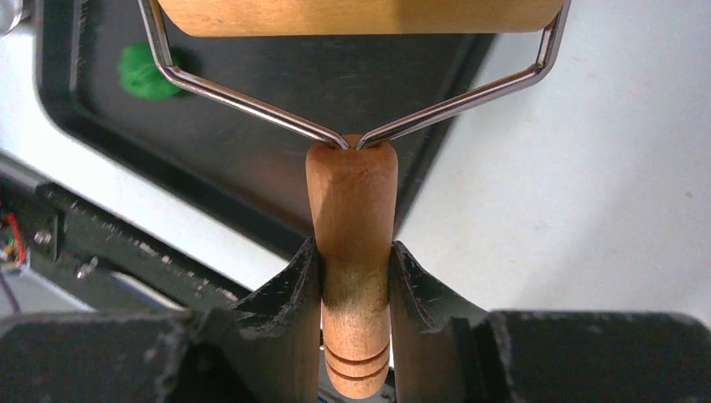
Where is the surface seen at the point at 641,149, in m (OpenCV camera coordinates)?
(0.169, -0.031, 0.214)

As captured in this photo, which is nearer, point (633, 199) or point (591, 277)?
point (633, 199)

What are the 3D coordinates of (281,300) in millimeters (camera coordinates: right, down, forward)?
(-18, 23, 85)

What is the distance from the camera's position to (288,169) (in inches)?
11.39

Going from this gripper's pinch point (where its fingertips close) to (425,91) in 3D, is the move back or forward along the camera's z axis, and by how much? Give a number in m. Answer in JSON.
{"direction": "forward", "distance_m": 0.092}

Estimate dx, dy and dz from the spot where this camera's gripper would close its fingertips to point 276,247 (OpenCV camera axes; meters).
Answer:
(-0.065, 0.018, 0.141)

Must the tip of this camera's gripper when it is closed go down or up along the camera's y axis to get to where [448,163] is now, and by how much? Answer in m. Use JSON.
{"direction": "up", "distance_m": 0.045}

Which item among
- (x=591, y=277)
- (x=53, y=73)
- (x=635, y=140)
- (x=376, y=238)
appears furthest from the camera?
(x=53, y=73)

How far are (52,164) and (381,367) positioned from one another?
41.5 centimetres

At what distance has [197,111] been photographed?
0.986 feet

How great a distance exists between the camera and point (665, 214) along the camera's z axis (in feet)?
0.718

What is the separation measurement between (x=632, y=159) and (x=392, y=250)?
18.4 cm

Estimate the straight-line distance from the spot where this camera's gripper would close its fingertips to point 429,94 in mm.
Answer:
137

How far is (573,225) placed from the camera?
23.7cm

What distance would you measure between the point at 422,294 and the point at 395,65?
19.3 centimetres

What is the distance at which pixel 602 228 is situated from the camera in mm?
232

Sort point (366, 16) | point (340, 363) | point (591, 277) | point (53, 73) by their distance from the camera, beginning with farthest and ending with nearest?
point (53, 73) > point (591, 277) > point (340, 363) > point (366, 16)

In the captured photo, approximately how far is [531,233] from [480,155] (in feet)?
0.211

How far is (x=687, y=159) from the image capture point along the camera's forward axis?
20.8 cm

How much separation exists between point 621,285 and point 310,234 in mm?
226

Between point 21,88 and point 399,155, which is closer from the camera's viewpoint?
point 399,155

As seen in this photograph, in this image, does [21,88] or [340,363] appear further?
[21,88]

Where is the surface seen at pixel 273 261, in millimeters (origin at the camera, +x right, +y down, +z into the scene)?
(-75, 53, 321)

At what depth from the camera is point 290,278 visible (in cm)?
10.1

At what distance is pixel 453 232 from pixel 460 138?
0.225 ft

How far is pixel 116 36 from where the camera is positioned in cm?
30.4

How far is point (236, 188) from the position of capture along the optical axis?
1.019ft
